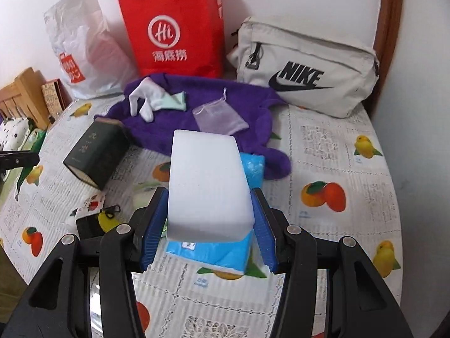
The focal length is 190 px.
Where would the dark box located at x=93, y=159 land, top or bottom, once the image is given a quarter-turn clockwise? Top
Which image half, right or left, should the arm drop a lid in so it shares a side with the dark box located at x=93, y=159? Left
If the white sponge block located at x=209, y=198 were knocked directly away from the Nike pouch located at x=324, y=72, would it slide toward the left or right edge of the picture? Left
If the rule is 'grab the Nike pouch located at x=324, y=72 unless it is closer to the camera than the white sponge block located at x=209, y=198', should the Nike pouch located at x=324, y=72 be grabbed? Yes
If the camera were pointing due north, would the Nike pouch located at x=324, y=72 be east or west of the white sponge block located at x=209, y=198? East
